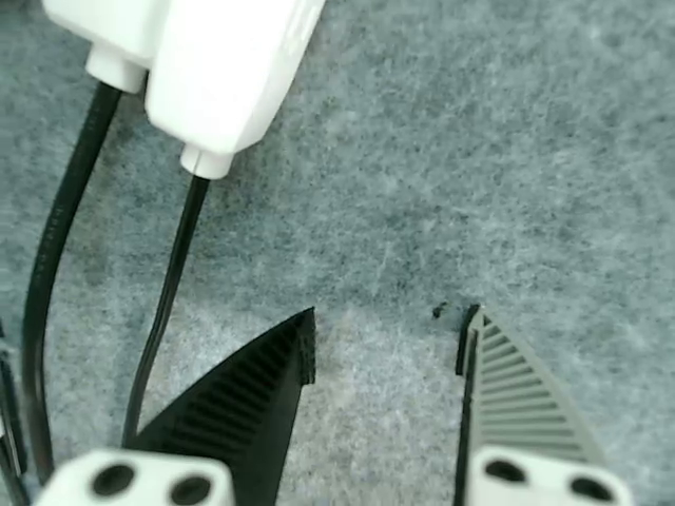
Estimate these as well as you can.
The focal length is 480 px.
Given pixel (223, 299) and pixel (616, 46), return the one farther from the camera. Ranking pixel (223, 299) and pixel (616, 46) by depth, the farther comes out as pixel (223, 299).
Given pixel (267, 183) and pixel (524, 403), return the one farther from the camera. Ranking pixel (267, 183) and pixel (524, 403) by depth, the farther comes out as pixel (267, 183).
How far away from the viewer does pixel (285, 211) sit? In this image, the depth of pixel (285, 211) is roughly 11.6 cm.
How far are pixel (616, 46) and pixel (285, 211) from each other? Between pixel (616, 46) and pixel (285, 211), the distance is 8.0 cm.
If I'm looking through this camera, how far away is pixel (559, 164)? As far as I can tell, pixel (559, 164) is 10.9 cm from the camera.
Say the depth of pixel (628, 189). The image puts pixel (628, 189) at a depth of 10.9 cm.
